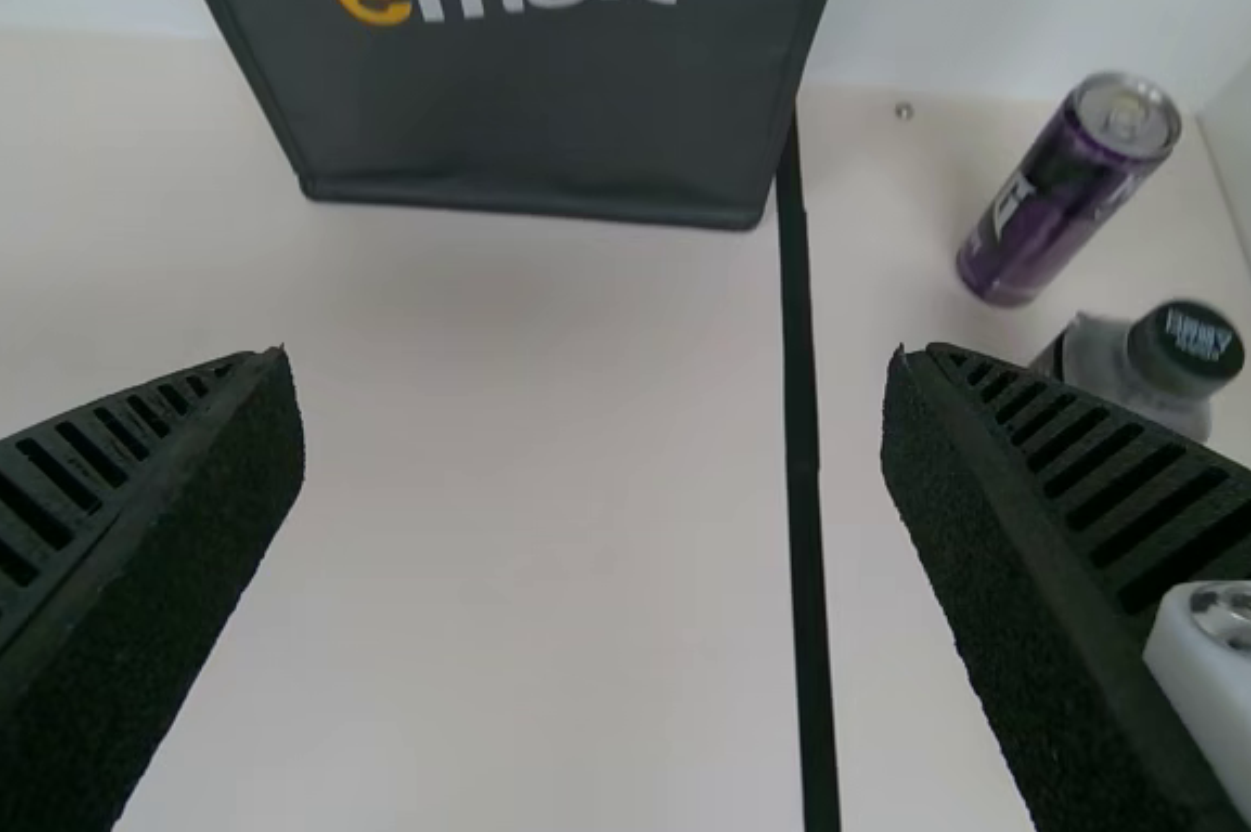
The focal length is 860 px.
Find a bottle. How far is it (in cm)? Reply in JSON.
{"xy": [1161, 365], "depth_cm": 34.3}
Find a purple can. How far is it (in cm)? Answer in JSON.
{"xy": [1117, 122], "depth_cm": 41.8}
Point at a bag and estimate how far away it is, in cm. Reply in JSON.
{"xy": [510, 3], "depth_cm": 37.6}
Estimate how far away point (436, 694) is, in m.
0.409
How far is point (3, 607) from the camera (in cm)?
6.7
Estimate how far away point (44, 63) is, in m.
0.578
